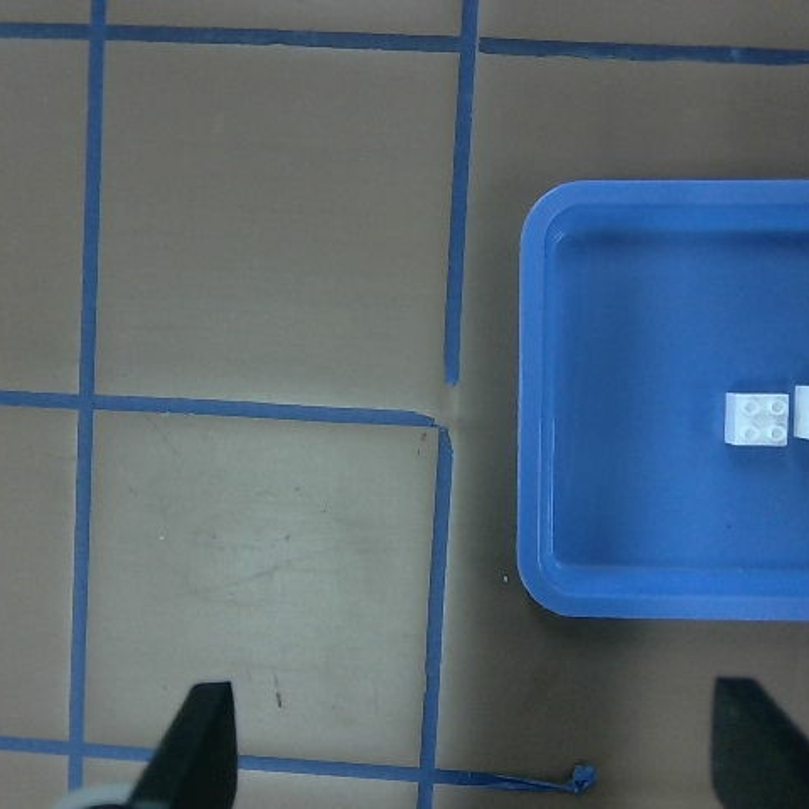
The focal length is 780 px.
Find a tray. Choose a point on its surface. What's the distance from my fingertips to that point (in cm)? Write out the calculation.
Where the fingertips would meet: at (477, 688), depth ~ 16.0 cm
Tray: at (717, 599), depth ~ 48.1 cm
Forward = object depth - fingertip depth = 48.1 - 16.0 = 32.1 cm
Right of the fingertips ~ 17.2 cm
Down from the fingertips ~ 6.0 cm
Total distance = sqrt(forward**2 + right**2 + down**2) = sqrt(32.1**2 + 17.2**2 + 6.0**2) = 36.9 cm
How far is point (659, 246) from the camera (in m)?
0.497
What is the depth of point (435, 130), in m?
0.501
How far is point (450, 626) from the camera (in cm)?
52.0
